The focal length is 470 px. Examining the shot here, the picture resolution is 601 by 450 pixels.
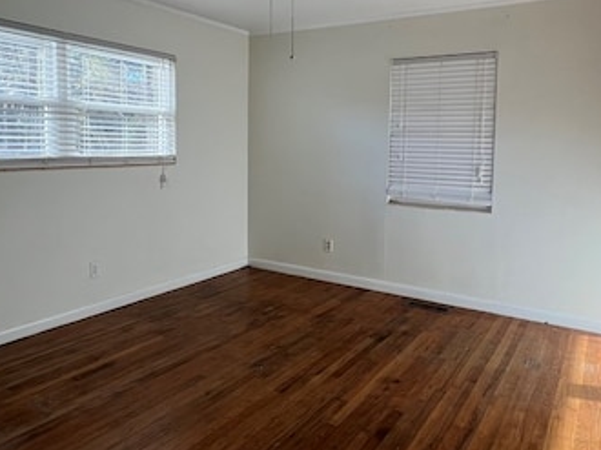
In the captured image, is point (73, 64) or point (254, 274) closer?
point (73, 64)

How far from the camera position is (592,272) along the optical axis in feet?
10.8

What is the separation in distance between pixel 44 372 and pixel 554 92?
3831 millimetres

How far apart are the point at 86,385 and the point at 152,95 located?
2.34 m

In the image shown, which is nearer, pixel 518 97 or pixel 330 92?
pixel 518 97

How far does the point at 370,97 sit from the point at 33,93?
2592 millimetres

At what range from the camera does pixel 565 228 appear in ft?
11.0

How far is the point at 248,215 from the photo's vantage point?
5.24 meters

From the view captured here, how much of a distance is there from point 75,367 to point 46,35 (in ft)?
7.25

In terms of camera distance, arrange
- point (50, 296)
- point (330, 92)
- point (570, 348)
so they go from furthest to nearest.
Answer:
point (330, 92) → point (50, 296) → point (570, 348)

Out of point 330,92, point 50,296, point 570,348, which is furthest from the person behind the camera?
point 330,92

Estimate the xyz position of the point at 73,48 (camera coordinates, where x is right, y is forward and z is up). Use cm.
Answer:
(-163, 358, 132)

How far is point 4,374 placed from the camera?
3.08m

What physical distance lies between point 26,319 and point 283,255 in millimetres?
2269

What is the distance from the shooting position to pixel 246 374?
295 cm

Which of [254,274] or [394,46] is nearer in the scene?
[394,46]

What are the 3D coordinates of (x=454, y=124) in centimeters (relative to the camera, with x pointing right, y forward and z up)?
(131, 377, 85)

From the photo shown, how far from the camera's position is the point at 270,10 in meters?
3.94

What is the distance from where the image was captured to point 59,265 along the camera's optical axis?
147 inches

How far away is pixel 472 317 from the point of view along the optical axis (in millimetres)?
3714

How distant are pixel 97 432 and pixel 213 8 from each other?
3.22 metres

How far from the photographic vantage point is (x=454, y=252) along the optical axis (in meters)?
3.93

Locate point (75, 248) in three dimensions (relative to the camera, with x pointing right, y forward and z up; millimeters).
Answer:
(-1635, 3805, -143)
